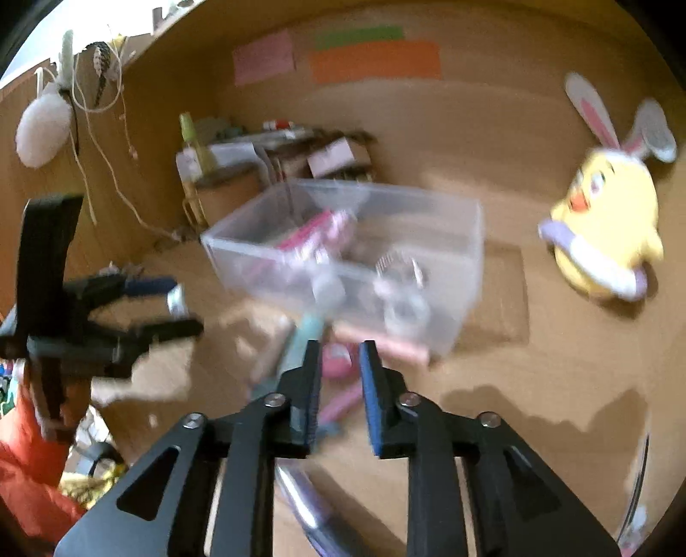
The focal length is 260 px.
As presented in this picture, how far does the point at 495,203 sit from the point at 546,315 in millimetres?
200

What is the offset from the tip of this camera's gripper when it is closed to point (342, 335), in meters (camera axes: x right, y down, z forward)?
(0.003, 0.005, 0.089)

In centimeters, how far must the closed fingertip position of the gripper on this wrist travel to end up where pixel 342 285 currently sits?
7.7

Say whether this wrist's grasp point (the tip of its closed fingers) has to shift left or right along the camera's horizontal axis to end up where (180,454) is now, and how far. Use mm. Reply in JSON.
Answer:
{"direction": "left", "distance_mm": 42}

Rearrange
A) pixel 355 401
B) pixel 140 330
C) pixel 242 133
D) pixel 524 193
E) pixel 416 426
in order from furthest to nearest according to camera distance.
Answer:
1. pixel 242 133
2. pixel 524 193
3. pixel 355 401
4. pixel 140 330
5. pixel 416 426

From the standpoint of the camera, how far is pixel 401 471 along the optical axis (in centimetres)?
13.8

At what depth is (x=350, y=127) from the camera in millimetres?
371

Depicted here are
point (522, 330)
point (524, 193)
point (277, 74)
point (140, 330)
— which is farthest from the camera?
point (277, 74)

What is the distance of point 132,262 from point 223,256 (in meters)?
0.313

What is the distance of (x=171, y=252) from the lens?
0.400 meters

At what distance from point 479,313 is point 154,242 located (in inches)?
21.69

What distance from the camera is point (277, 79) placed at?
1.171ft

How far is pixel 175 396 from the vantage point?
194mm

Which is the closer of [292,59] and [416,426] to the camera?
[416,426]

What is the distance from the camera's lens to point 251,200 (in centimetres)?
33.0

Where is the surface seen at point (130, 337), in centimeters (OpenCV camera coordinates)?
(-12.1, 3.1, 11.8)

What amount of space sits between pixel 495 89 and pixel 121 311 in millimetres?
610

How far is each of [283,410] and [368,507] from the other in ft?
0.383

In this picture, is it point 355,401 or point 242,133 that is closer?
point 355,401

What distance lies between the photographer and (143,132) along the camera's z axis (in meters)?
0.327

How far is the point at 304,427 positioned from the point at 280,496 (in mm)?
119

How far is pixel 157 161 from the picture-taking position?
38.2 cm

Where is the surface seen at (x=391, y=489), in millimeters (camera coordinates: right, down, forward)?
(34, 130, 129)

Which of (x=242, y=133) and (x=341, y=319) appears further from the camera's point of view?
(x=242, y=133)

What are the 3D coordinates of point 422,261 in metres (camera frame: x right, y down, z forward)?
(0.099, -0.027, 0.299)

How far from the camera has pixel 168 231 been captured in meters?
0.456

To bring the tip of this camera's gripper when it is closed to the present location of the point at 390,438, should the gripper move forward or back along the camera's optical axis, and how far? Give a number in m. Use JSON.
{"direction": "back", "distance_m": 0.065}
